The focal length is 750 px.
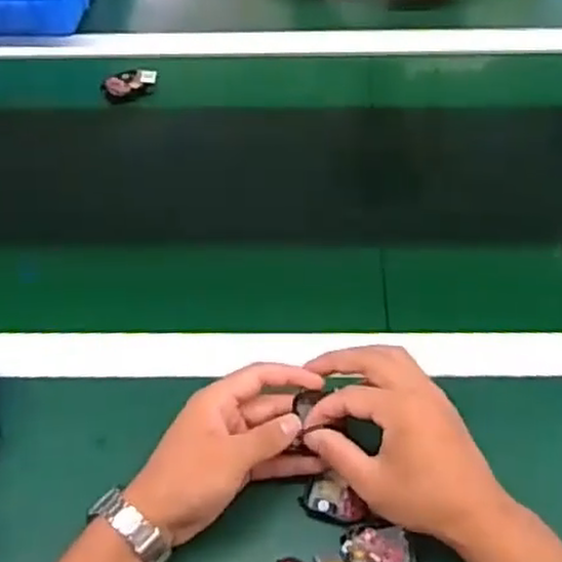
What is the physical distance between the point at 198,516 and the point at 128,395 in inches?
5.36

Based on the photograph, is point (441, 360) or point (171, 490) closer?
point (171, 490)

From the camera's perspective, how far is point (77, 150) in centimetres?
77.6

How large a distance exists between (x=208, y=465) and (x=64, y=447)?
5.81 inches

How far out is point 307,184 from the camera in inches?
34.77

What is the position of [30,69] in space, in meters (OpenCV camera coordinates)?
(-0.267, -0.226, 0.826)

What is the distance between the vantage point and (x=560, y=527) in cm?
55.2

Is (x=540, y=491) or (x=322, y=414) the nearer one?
(x=322, y=414)

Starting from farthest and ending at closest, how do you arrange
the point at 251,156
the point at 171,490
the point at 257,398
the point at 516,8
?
1. the point at 516,8
2. the point at 251,156
3. the point at 257,398
4. the point at 171,490

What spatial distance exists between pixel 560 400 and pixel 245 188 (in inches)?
17.23

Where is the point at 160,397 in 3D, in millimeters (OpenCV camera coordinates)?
(-90, 88, 566)

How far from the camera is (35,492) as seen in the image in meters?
0.536

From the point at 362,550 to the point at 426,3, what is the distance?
0.724m

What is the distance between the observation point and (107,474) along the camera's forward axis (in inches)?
21.51

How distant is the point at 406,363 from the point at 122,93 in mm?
478

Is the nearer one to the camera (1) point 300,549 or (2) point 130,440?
(1) point 300,549

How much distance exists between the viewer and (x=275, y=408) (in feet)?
1.627

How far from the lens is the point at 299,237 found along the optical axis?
88.1cm

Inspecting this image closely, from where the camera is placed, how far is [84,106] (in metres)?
0.782

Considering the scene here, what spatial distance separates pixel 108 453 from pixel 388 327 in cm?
23.6

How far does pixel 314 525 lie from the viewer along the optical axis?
486 mm

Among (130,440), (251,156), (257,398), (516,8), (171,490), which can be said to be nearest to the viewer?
(171,490)

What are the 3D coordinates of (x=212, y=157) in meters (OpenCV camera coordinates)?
(-0.075, -0.137, 0.844)
